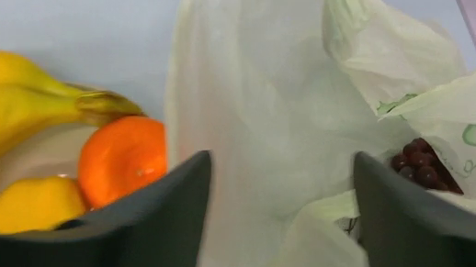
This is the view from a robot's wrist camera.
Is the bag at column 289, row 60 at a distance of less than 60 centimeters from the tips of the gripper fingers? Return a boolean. True
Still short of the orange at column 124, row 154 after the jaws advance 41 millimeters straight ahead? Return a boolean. True
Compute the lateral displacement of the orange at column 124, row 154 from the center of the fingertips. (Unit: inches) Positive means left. 4.2
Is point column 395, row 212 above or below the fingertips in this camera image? Below
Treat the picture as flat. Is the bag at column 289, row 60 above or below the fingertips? Above
